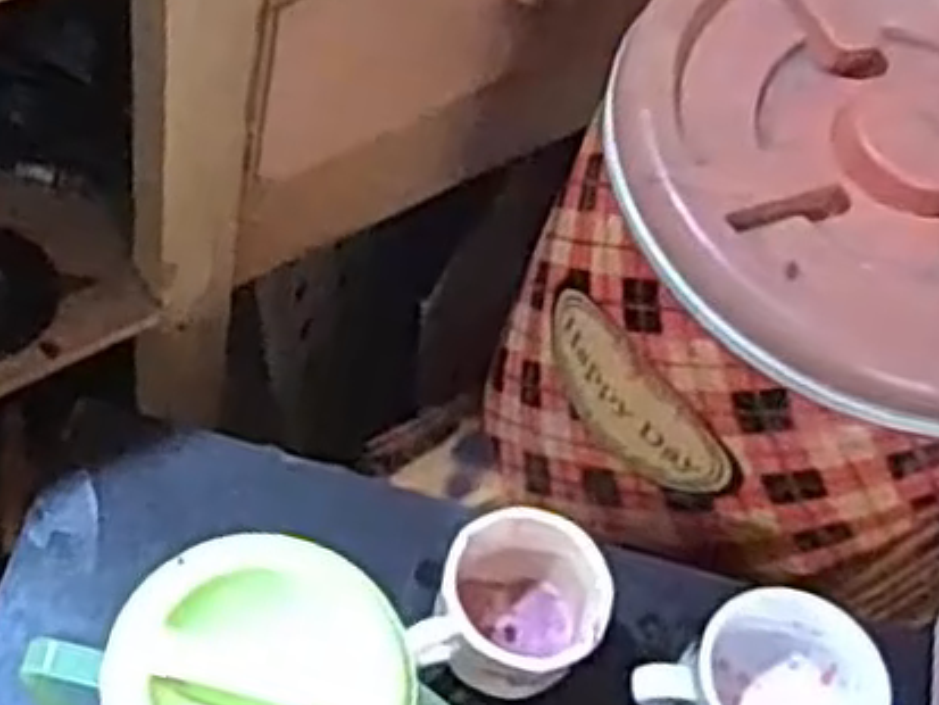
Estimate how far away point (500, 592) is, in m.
0.644
